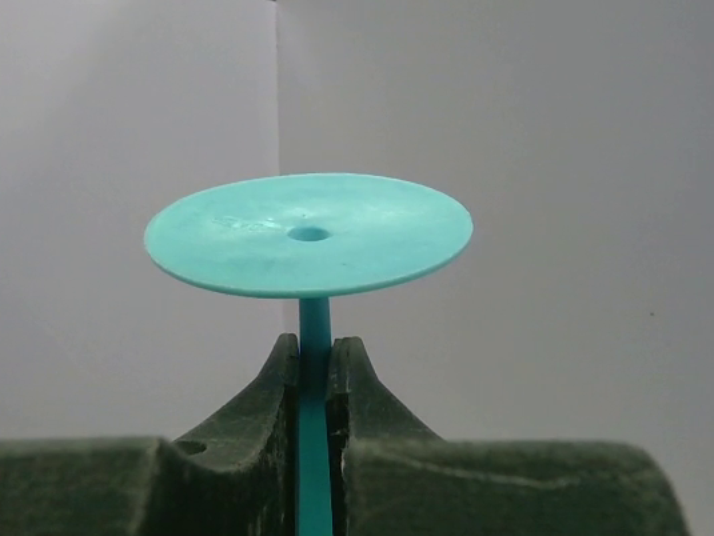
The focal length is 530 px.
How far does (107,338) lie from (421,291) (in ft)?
1.395

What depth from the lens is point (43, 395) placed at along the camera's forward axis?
639mm

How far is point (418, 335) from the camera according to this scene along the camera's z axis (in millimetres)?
718

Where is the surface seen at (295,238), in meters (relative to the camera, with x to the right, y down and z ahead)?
(-0.016, -0.008, 0.134)

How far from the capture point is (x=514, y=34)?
22.49 inches

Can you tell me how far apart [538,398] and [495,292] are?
130mm

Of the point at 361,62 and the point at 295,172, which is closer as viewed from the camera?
the point at 361,62

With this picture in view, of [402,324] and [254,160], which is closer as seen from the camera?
[402,324]

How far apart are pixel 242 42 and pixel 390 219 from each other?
0.781 meters

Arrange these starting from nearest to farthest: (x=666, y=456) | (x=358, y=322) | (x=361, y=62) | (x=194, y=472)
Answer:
(x=194, y=472) → (x=666, y=456) → (x=361, y=62) → (x=358, y=322)

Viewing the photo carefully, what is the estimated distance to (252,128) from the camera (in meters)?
0.840

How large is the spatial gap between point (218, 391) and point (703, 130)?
2.322 feet

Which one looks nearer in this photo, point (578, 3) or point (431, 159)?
point (578, 3)

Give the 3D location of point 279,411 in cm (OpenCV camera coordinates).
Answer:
(-1.4, 2.5, 9.2)

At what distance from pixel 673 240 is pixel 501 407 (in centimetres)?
27.3

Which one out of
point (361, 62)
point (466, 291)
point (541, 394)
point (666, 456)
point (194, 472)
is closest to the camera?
point (194, 472)

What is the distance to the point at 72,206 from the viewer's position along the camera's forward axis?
0.652 meters

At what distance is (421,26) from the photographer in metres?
0.654

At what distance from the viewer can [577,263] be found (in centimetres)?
55.6

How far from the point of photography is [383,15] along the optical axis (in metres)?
0.695

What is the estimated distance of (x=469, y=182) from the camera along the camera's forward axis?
0.636 metres

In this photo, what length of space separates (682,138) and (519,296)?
22.6 centimetres

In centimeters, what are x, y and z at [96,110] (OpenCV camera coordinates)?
(-33.5, -20.3, 66.8)
